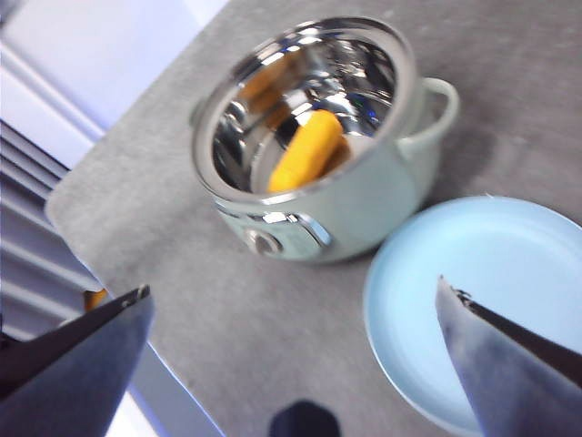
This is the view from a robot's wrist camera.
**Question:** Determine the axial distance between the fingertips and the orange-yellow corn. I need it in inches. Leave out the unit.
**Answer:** 12.2

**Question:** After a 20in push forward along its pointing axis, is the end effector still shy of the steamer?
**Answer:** no

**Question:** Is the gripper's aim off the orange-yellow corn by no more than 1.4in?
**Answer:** yes

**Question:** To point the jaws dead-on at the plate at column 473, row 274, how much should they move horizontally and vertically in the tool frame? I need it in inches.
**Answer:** right 6.2, down 4.3

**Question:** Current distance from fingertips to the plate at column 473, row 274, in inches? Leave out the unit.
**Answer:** 11.3

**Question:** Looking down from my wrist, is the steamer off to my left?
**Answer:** no

